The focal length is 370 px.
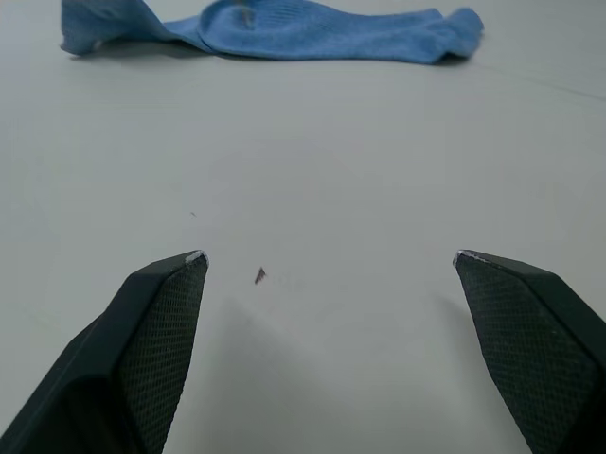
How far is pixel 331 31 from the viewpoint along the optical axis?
0.27 m

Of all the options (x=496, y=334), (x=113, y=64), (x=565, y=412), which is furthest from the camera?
(x=113, y=64)

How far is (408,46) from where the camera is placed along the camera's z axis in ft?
0.83

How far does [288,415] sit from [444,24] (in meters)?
0.28

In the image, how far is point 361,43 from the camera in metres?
0.26

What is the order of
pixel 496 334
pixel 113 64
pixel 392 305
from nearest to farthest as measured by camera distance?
pixel 496 334 < pixel 392 305 < pixel 113 64

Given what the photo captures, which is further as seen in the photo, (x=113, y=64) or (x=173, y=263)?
(x=113, y=64)

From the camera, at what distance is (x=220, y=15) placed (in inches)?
10.89

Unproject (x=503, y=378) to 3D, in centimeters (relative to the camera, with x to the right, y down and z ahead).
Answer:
(4.3, 3.3, 7.9)

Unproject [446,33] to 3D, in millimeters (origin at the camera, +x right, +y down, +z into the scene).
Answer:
(103, -137, 262)

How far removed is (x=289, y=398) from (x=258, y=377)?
10 millimetres

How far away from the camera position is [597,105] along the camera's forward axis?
0.676ft

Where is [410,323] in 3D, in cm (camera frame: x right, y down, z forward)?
(3.3, 3.0, 11.4)

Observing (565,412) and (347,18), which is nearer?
(565,412)

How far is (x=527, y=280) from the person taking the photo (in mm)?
73

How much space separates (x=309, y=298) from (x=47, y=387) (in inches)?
3.10

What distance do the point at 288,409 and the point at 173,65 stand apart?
0.23m

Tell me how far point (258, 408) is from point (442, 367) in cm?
5.1

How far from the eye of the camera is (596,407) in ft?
0.18

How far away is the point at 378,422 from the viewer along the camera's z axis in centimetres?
9.3

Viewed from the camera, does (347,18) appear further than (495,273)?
Yes

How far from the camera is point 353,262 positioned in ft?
0.44
